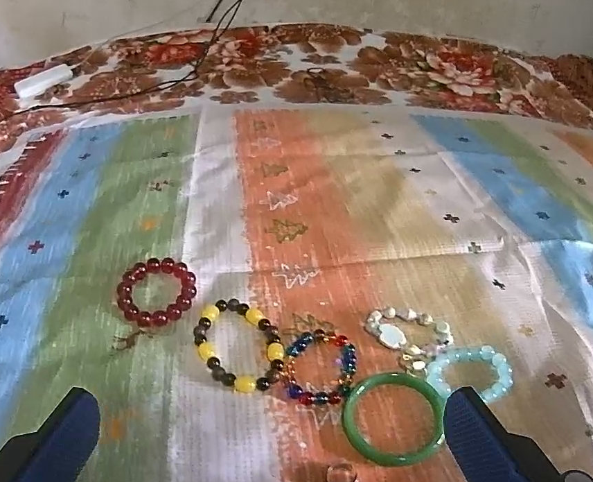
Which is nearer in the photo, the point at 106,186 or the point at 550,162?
the point at 106,186

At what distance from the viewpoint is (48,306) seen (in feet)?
1.09

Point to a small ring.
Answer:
[340,475]

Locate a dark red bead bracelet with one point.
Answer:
[156,295]

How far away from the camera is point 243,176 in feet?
1.73

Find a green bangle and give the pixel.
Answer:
[393,419]

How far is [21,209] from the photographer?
0.46 meters

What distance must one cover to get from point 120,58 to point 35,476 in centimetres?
102.8

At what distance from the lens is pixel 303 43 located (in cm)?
94.2

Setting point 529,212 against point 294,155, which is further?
point 294,155

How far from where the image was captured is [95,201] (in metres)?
0.47

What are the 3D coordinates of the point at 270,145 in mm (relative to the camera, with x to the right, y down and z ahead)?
(-36, -137, 597)

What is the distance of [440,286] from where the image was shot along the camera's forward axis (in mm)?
377

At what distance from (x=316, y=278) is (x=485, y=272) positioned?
0.556 ft

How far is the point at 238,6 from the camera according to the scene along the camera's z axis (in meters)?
0.94

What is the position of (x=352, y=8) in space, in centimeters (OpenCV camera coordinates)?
(14.9, -59.7, 97.3)

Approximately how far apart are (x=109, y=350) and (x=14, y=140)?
556 millimetres

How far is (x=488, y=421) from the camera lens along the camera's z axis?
8.9 cm

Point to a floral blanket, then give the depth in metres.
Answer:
(333, 73), 0.874 metres

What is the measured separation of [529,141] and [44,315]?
81.2 centimetres

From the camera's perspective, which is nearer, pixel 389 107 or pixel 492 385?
pixel 492 385
